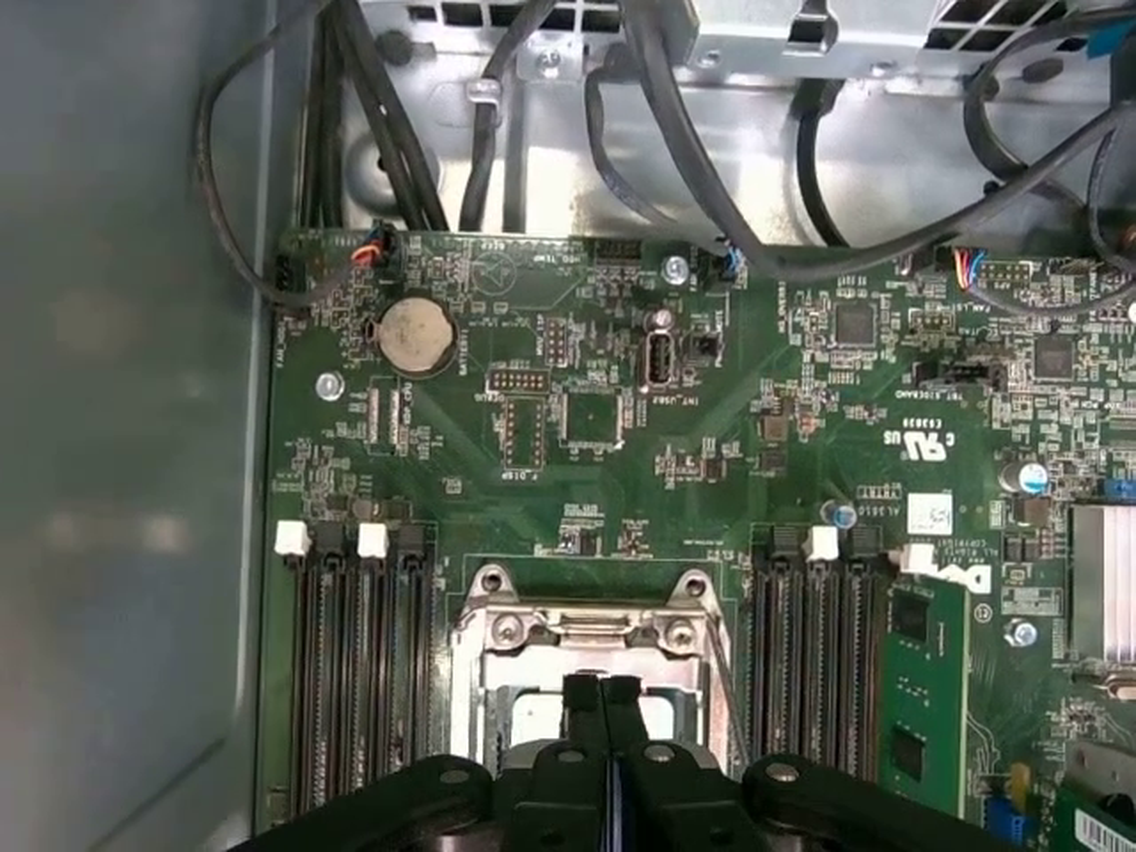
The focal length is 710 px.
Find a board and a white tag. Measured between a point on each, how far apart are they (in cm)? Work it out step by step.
Board: at (531, 357), depth ~ 19.6 cm
White tag: at (927, 515), depth ~ 19.7 cm
Difference in the image plane ~ 12.0 cm
Depth difference = 19.7 - 19.6 = 0.1 cm
Total distance = sqrt(difference in the image plane**2 + depth difference**2) = sqrt(12.0**2 + 0.1**2) = 12.0 cm
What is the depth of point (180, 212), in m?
0.149
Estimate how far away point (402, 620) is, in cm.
19.1
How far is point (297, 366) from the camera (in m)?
0.194
